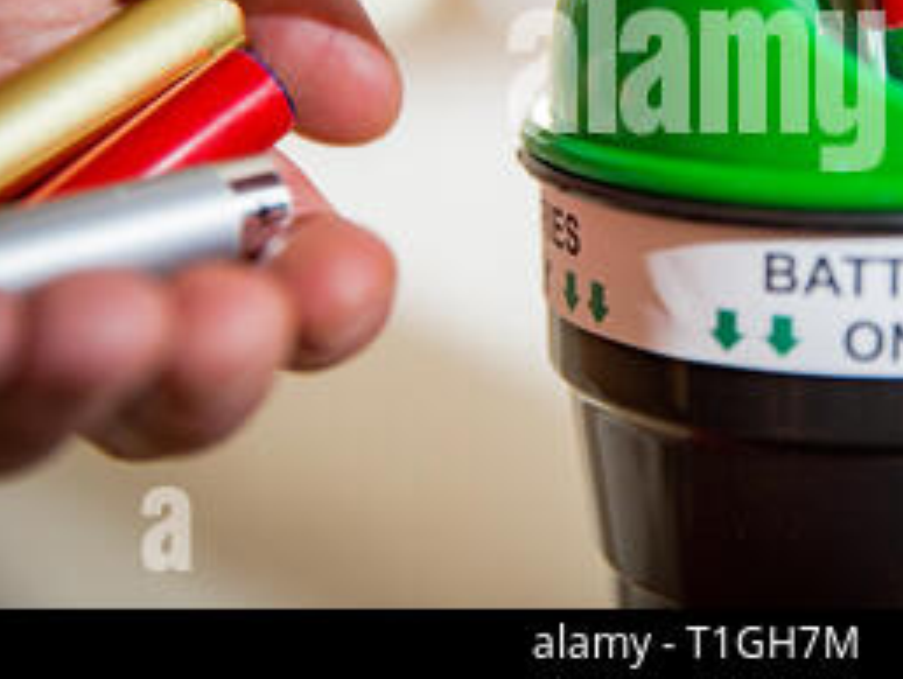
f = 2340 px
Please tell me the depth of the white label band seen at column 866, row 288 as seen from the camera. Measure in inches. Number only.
13.8
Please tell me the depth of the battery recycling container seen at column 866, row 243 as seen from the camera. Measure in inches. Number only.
13.8
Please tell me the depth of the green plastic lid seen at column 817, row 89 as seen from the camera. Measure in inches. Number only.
13.8
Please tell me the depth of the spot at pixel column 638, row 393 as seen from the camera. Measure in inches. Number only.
14.6
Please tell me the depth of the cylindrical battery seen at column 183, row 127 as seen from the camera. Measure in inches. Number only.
14.9
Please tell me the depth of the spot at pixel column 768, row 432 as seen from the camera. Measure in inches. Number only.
14.1
